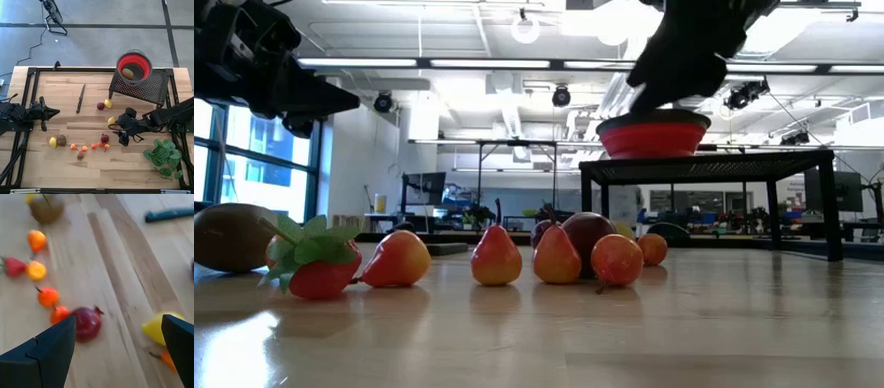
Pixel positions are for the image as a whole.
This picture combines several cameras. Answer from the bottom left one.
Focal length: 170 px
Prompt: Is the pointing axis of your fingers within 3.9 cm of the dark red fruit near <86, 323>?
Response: no

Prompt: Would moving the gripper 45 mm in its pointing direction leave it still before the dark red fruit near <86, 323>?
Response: yes

